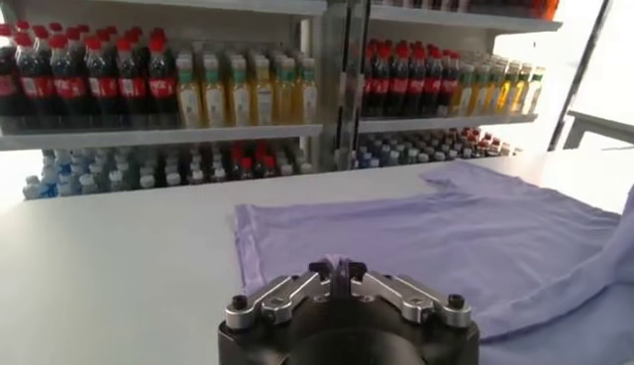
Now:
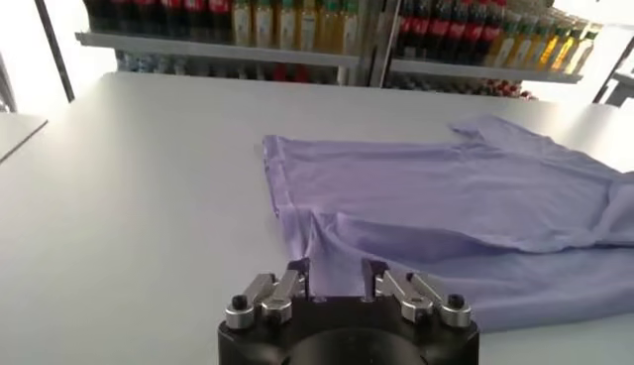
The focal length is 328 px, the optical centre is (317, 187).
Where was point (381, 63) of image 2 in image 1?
[349, 126]
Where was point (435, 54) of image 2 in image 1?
[399, 111]
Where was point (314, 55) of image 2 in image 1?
[274, 127]
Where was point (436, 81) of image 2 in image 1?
[402, 136]
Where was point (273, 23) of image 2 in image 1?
[226, 100]
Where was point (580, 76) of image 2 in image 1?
[535, 115]
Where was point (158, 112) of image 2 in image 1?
[79, 265]
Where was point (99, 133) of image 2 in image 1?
out of view
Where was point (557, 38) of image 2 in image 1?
[509, 83]
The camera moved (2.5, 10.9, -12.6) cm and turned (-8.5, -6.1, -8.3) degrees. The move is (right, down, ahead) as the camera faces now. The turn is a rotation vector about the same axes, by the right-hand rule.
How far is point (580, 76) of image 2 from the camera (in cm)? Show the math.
Match in image 1: (535, 115)
Lens distortion: small
With the camera's turn undone = (535, 115) rotated by (8.5, 6.1, 8.3) degrees = (613, 93)
Disparity in x = 613 - 580 = 33 px
Pixels from centre = 613 - 317 = 296 px
Depth = (focal length · move right - pixels from centre · move ahead) / disparity = (328 · 2.5 - 296 · (-12.6)) / 33 = (820 - (-3729.6)) / 33 = 4549.6 / 33 = 137.9 cm
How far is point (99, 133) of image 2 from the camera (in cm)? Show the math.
Match in image 1: out of view, so can't triangulate
Depth by eye ≈ 42.5 cm
